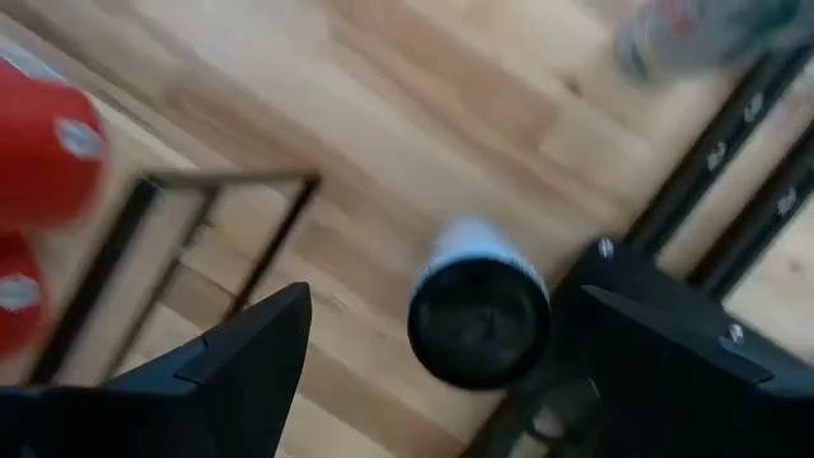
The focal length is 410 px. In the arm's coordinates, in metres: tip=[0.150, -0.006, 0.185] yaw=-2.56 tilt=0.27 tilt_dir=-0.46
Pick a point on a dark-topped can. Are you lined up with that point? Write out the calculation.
Dark-topped can: at (480, 317)
Where the gripper would land: (467, 218)
Error right in the picture ≈ 0.008 m
Error up in the picture ≈ -0.024 m
Picture right, in the arm's axes = (cos(yaw), sin(yaw)) = (cos(-2.56), sin(-2.56)) = (-0.836, -0.549)
Picture up, in the arm's axes = (-sin(yaw), cos(yaw)) = (0.549, -0.836)
Move = error right × picture right + error up × picture up = 0.008 × (-0.836, -0.549) + (-0.024) × (0.549, -0.836) = (-0.020, 0.016) m
Target = tip + move = (0.150, -0.006) + (-0.020, 0.016) = (0.130, 0.010) m
Distance to move = √((-0.020)² + 0.016²) = 0.026 m
Lined up (within 0.02 m)? 0.026 ≥ 0.02, so no
